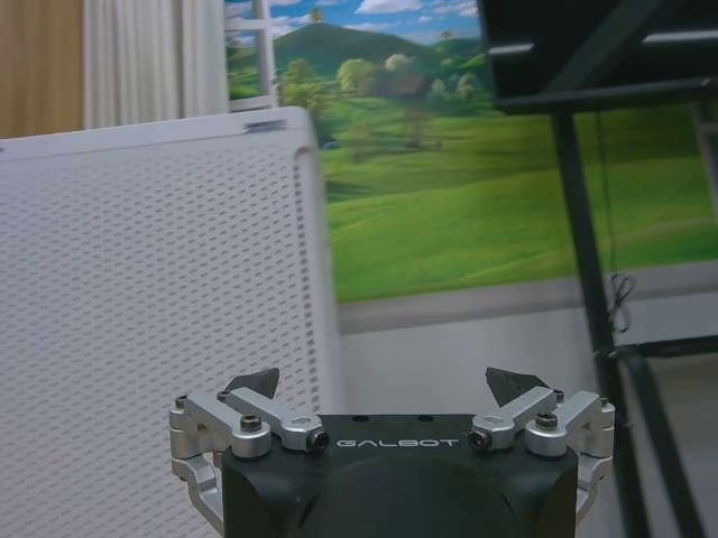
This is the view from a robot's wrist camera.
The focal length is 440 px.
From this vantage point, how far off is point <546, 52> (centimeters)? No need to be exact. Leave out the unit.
100
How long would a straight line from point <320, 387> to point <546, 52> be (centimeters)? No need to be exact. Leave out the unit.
90
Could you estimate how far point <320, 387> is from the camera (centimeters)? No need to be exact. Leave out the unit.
66
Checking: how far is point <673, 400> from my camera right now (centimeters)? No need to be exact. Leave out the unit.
113
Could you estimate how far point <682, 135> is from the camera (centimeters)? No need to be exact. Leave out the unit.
123
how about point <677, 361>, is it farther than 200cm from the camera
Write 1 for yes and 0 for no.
0
